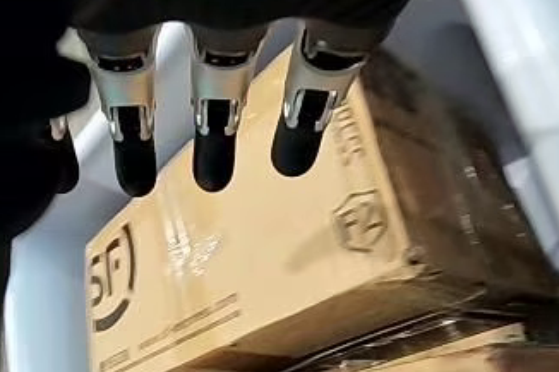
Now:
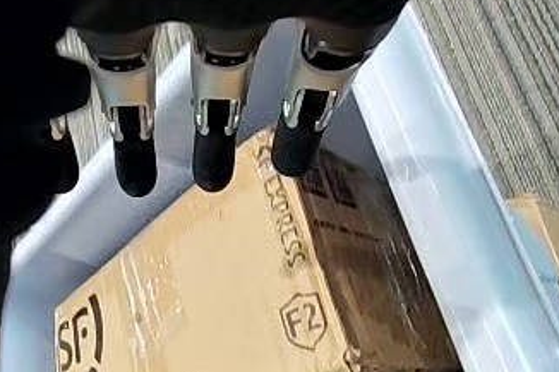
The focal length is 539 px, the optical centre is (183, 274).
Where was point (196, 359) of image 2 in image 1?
[237, 277]
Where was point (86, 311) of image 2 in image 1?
[119, 241]
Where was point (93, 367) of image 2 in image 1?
[125, 298]
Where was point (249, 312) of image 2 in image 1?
[297, 221]
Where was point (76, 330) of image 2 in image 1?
[108, 262]
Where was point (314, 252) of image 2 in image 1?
[375, 147]
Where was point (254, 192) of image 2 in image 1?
hidden
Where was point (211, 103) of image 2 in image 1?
on the gripper
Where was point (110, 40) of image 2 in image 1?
on the gripper
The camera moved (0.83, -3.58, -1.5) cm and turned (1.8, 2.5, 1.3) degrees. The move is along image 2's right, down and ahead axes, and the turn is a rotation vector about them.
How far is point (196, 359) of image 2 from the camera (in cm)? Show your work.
Match in image 1: (237, 277)
Lens distortion: small
With the camera's turn undone = (237, 277) rotated by (-1.8, -2.5, -1.3) degrees = (214, 293)
Disparity in y = 293 - 359 = -66 px
Pixels from centre = 293 - 274 = 19 px
Depth = (focal length * move down - pixels from centre * move ahead) / disparity = (539 * (-3.58) - 19 * (-1.5)) / (-66) = (-1929.62 - (-28.5)) / (-66) = -1901.12 / (-66) = 28.8 cm
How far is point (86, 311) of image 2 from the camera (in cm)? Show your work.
Match in image 1: (119, 241)
Lens distortion: small
With the camera's turn undone = (119, 241) rotated by (-1.8, -2.5, -1.3) degrees = (95, 260)
Disparity in y = 260 - 311 = -51 px
Pixels from centre = 260 - 274 = -14 px
Depth = (focal length * move down - pixels from centre * move ahead) / disparity = (539 * (-3.58) - (-14) * (-1.5)) / (-51) = (-1929.62 - 21) / (-51) = -1950.62 / (-51) = 38.2 cm
